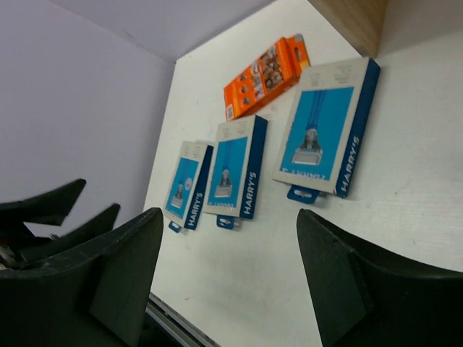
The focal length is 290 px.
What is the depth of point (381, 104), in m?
0.378
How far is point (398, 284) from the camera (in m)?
0.056
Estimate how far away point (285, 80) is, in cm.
49.6
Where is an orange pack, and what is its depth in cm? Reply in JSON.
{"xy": [275, 71], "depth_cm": 51.8}
